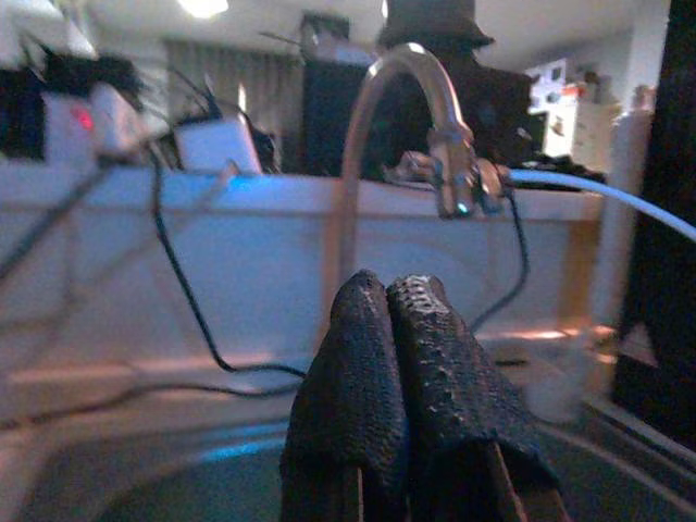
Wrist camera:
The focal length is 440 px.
With the spot at pixel (88, 337) set to zero depth, the spot at pixel (289, 99) sits at 14.4 centimetres.
Seen from the camera, the spot at pixel (605, 231) lies at a depth of 49.8 centimetres.
From the viewpoint of this photo, the spot at pixel (23, 143) is 40.3 centimetres away.
The estimated depth of the spot at pixel (679, 59) from the camera is 40.3 centimetres.
From where the picture was taken, the spot at pixel (272, 419) is about 42.7 centimetres away.
From the viewpoint of this photo, the spot at pixel (651, 430) is 44.4 centimetres away.
The actual distance between the spot at pixel (605, 231) and the spot at pixel (289, 99) is close to 41.0 centimetres.
